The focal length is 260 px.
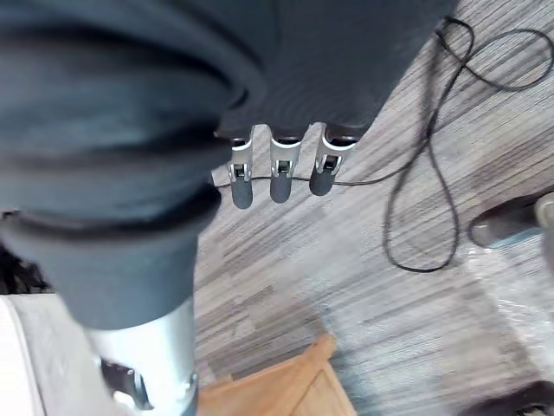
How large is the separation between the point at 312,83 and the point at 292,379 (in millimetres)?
475

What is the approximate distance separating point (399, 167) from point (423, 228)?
126mm

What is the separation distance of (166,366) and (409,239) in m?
0.533

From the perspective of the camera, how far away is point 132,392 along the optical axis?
0.217ft

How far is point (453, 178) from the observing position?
0.473 metres

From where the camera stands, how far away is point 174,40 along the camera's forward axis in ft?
0.132

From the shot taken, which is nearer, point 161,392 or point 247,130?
point 161,392

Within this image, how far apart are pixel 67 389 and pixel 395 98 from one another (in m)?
0.958

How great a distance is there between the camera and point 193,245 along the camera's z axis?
61 mm

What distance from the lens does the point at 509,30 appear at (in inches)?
16.74

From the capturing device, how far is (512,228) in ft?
1.359

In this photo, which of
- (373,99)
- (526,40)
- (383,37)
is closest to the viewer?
(383,37)

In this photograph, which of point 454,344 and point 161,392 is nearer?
point 161,392

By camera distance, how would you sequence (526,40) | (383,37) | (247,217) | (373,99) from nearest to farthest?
(383,37), (373,99), (526,40), (247,217)

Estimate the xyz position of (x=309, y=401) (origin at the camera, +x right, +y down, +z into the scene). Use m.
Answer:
(0.064, 0.301, 0.431)

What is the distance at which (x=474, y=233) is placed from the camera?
45.6cm

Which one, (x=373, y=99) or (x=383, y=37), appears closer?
(x=383, y=37)

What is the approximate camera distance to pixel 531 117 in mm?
417

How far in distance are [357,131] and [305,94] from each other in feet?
0.211

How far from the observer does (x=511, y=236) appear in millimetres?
421

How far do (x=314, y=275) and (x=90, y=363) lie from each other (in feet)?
2.012

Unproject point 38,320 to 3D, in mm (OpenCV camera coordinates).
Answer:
(-560, 244, 623)

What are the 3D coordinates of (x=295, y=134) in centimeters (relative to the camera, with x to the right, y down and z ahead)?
(1.4, -4.6, 14.3)
